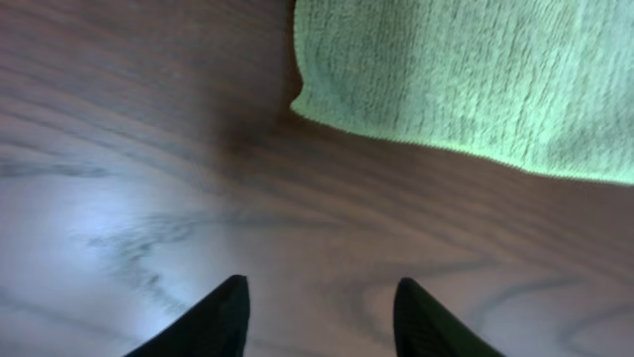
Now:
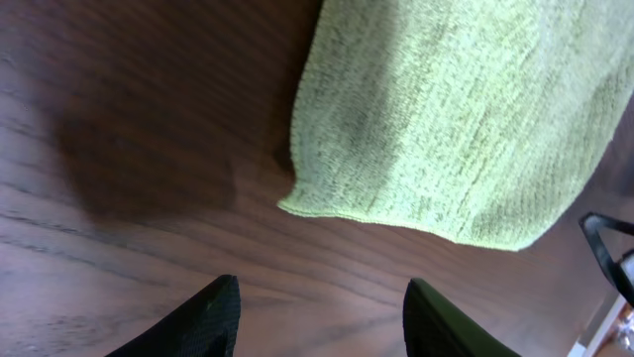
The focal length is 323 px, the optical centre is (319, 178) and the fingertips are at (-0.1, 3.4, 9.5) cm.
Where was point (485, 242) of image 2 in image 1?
[572, 170]
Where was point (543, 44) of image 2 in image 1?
out of view
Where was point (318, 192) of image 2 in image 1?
[328, 98]
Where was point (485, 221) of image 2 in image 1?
[566, 147]
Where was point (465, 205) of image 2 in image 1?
[522, 125]
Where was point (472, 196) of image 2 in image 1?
[529, 114]
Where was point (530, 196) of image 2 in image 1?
[630, 115]
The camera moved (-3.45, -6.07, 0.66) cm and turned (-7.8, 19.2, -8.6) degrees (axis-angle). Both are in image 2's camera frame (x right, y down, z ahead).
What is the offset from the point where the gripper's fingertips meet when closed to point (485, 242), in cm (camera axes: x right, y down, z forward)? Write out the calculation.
In image 1: (572, 170)
Lens distortion: small
Without the rotation = (572, 170) rotated by (7.8, -19.2, 8.6) degrees = (432, 155)
Disparity in y = 155 − 242 = -87 px
Pixels from centre = 155 − 178 = -23 px
Depth = (focal length × move down − pixels from centre × move ahead) ÷ disparity = (323 × (-6.07) − (-23) × 0.66) ÷ (-87) = (-1960.61 − (-15.18)) ÷ (-87) = -1945.43 ÷ (-87) = 22.4 cm
Right of the camera = (x − centre x) × depth ÷ focal length = (485 − 319) × 22.4 ÷ 323 = 11.5 cm
Down from the camera = (y − centre y) × depth ÷ focal length = (242 − 178) × 22.4 ÷ 323 = 4.4 cm
Offset = (right, down, depth) − fingertips = (11.5, 4.4, 22.4) − (-0.1, 3.4, 9.5) = (11.6, 1.0, 12.9) cm
Would the fingertips close on that exact spot? no
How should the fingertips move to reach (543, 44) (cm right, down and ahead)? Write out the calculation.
In image 1: out of view, so can't triangulate
Depth by eye ≈ 17.8 cm
Right of the camera ≈ 12.5 cm
Down from the camera ≈ -7.5 cm
Offset = (right, down, depth) − fingertips = (12.5, -7.5, 17.8) − (-0.1, 3.4, 9.5) = (12.6, -10.9, 8.3) cm
Would the fingertips close on that exact spot? no
